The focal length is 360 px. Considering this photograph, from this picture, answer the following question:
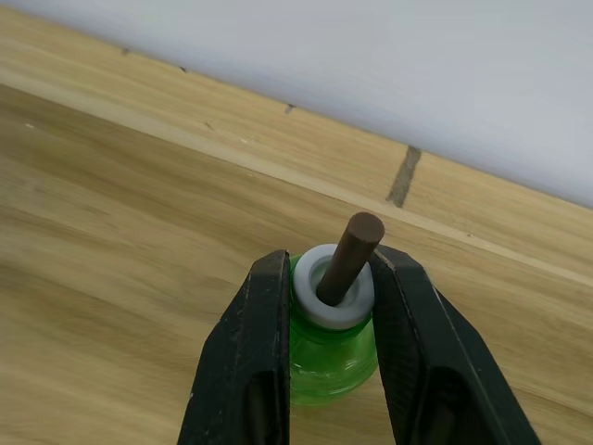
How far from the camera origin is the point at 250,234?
150 millimetres

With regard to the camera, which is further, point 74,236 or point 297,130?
point 297,130

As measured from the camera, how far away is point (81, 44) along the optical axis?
0.193 metres

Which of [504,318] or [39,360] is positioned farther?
[504,318]

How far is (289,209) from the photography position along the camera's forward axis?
0.528 feet

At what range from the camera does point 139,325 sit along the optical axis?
123 mm

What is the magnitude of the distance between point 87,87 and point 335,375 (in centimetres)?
17.7

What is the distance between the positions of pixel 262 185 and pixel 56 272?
3.41 inches

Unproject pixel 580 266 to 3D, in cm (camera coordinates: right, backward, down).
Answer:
(13.9, -17.4, 2.2)

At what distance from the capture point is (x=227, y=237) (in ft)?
0.482

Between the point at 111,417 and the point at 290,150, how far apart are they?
0.129m

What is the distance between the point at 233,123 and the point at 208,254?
0.073m

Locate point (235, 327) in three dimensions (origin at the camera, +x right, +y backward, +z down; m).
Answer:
(-0.011, -0.066, 0.019)

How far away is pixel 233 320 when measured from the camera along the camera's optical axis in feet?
0.223

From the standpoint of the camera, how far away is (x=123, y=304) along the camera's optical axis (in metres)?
0.126

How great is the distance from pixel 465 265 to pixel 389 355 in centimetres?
10.3

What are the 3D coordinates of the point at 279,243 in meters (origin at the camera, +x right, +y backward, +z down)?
(-0.007, -0.151, 0.009)

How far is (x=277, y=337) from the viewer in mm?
64

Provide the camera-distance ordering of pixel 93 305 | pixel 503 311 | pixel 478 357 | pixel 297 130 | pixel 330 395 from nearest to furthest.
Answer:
1. pixel 478 357
2. pixel 330 395
3. pixel 93 305
4. pixel 503 311
5. pixel 297 130

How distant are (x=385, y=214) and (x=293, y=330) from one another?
0.316ft

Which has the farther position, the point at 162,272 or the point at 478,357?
the point at 162,272

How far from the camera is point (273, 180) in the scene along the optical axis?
168mm

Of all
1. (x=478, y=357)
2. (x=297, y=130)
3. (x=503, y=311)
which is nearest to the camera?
(x=478, y=357)
